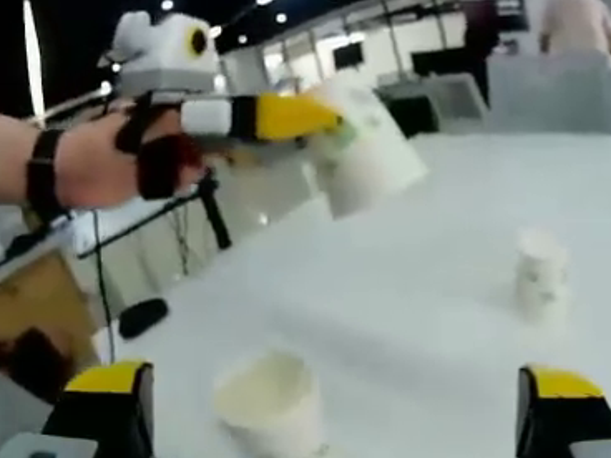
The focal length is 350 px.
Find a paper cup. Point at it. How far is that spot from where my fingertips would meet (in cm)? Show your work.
Where the fingertips would meet: at (361, 359), depth ≈ 12.8 cm
Paper cup: at (367, 163), depth ≈ 21.1 cm
Ahead = object depth - fingertip depth = 21.1 - 12.8 = 8.3 cm
Right of the fingertips ≈ 1.1 cm
Down from the fingertips ≈ -8.7 cm
Straight-line distance = √(ahead² + right² + down²) = √(8.3² + 1.1² + (-8.7)²) = 12.1 cm
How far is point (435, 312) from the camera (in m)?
0.39
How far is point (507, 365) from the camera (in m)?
0.28
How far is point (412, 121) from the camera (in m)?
4.38
